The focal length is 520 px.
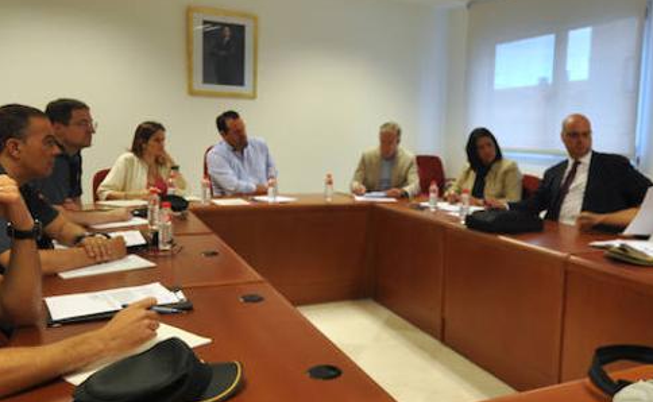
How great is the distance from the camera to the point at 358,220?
366cm

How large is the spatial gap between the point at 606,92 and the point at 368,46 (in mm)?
2455

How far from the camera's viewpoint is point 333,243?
3.63 meters

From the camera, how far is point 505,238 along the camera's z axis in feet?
8.11

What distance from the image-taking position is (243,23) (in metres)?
5.00

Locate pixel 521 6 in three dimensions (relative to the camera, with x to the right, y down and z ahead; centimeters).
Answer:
(187, -187, 492)

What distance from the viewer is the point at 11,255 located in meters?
1.34

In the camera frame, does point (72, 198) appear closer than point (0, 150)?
No

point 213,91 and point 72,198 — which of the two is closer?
point 72,198

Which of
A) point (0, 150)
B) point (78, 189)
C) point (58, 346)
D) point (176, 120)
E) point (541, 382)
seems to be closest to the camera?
point (58, 346)

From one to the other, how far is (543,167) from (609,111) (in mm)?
908

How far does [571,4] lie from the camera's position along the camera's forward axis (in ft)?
14.5

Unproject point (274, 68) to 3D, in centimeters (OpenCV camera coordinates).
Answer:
(-52, -134, 522)

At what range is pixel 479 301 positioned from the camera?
8.77ft

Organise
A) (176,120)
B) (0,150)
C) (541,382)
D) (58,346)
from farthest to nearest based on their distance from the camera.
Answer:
(176,120), (541,382), (0,150), (58,346)

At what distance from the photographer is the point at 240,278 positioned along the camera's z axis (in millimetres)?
1718

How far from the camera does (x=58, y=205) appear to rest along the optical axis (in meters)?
2.98

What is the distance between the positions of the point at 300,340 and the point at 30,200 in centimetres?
142

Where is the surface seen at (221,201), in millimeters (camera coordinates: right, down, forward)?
(-725, 4, 3613)

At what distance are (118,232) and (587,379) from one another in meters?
1.98

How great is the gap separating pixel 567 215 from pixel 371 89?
3121 mm

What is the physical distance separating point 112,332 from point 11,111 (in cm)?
127
